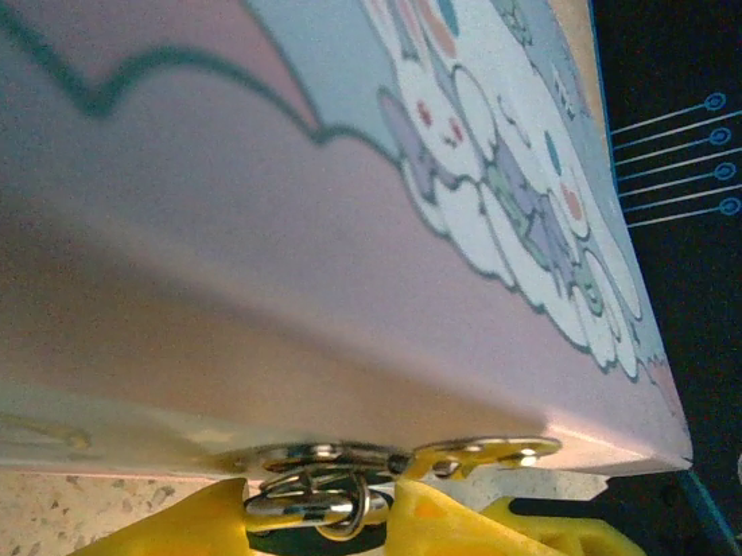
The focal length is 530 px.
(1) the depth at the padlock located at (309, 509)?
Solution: 0.080 meters
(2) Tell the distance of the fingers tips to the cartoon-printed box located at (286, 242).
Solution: 0.068 meters
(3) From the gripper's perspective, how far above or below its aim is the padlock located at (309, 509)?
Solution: up by 0.011 meters
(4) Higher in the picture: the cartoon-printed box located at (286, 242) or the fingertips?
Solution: the cartoon-printed box located at (286, 242)
